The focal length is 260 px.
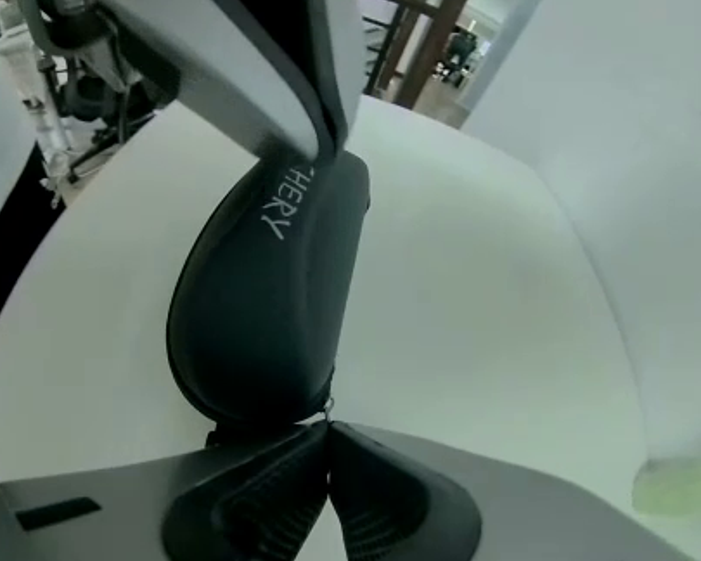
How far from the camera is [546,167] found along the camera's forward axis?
0.444 metres

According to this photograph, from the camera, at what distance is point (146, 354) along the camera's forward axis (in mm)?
109

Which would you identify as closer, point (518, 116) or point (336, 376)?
point (336, 376)

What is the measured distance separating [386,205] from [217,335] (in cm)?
18.6

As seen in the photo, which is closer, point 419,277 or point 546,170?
point 419,277

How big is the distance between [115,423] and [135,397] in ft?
0.056

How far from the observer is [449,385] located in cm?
15.5

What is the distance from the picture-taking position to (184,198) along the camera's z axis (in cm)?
16.6

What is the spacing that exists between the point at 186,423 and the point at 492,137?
84.2cm

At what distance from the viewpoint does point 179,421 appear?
0.099 m

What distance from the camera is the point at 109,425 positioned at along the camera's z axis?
0.086 metres

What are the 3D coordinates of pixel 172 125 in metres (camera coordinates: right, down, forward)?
(-0.173, -0.157, 0.207)

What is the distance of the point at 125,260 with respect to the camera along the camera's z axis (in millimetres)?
128

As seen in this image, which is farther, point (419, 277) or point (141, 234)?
point (419, 277)

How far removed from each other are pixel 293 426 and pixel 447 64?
5.204 m

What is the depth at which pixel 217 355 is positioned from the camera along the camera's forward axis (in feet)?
0.298

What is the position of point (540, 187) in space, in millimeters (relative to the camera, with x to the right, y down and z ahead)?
(343, -170, 408)

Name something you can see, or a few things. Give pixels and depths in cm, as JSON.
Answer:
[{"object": "case", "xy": [265, 293], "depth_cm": 9.7}]
